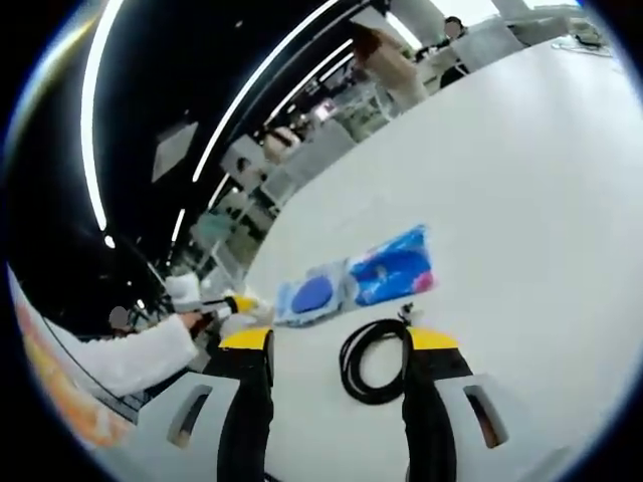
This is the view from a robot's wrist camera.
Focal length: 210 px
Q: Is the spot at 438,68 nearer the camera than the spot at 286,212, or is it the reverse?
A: spot at 286,212
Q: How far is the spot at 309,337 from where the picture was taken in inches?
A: 13.3
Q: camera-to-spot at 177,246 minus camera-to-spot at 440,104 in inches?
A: 143.5
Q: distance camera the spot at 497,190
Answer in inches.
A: 9.4
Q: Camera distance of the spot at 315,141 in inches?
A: 44.8
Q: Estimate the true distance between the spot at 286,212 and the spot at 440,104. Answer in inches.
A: 34.5
